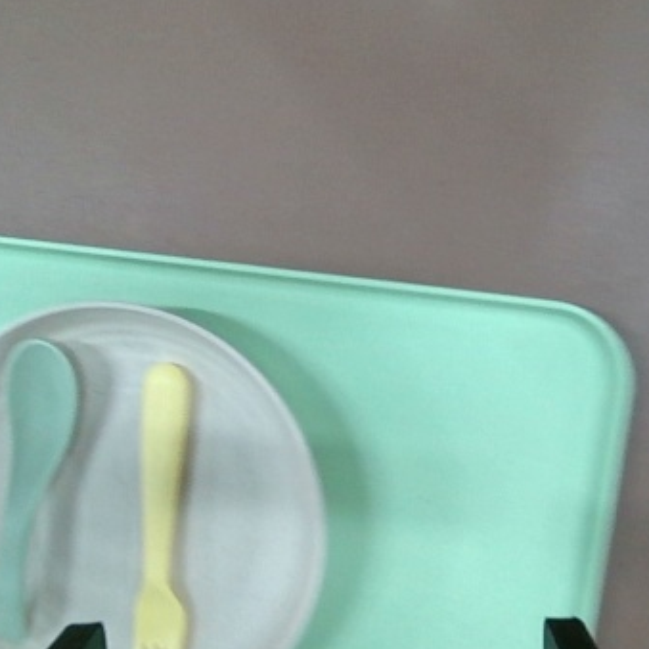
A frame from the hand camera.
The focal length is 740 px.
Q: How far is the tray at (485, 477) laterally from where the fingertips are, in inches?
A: Right by 2.4 in
